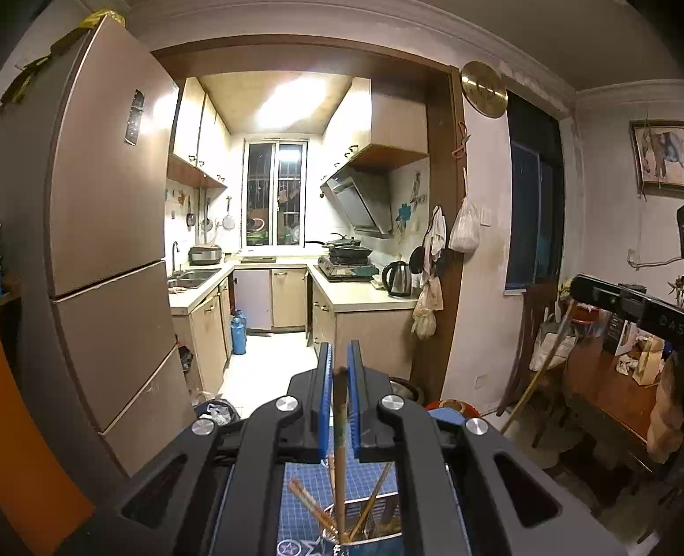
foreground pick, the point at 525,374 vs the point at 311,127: the point at 525,374
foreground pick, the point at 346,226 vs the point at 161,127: the point at 161,127
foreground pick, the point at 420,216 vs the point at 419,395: the point at 419,395
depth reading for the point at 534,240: 1.5 m
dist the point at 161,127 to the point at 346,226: 2.6 m
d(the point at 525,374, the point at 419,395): 0.8 m
